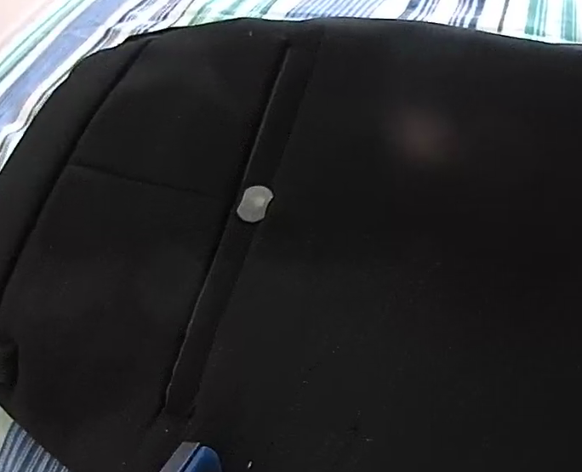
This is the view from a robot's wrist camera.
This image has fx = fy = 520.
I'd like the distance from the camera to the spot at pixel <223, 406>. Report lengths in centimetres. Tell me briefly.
11.9 centimeters from the camera.
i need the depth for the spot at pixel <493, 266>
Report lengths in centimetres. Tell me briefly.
It's 12.5 centimeters away.
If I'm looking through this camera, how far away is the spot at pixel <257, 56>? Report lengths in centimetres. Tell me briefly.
About 16.7 centimeters.
